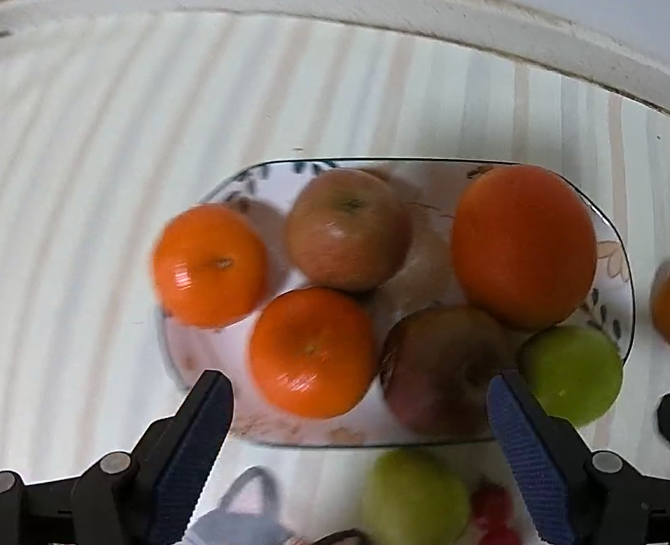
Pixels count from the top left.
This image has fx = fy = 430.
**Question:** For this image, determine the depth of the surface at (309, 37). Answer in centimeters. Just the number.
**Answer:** 30.1

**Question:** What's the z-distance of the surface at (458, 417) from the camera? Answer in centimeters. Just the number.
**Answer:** 17.5

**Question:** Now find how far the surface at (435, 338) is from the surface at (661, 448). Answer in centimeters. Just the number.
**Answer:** 21.1

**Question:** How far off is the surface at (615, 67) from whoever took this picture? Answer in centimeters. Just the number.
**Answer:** 26.3

